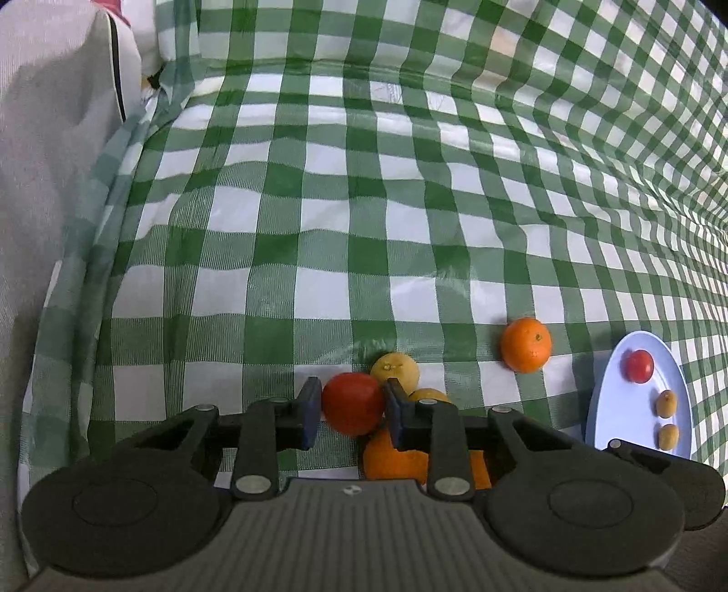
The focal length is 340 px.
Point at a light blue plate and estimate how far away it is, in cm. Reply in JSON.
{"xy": [623, 405], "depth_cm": 22.4}
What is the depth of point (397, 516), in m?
0.052
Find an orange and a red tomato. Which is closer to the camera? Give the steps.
Orange: pixel (527, 338), depth ≈ 20.7 cm
Red tomato: pixel (352, 399), depth ≈ 14.5 cm
Depths: 14.5 < 20.7
Answer: red tomato
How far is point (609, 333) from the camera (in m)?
0.249
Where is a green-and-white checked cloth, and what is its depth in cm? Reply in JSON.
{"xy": [337, 183], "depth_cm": 24.2}
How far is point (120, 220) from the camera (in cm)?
18.8
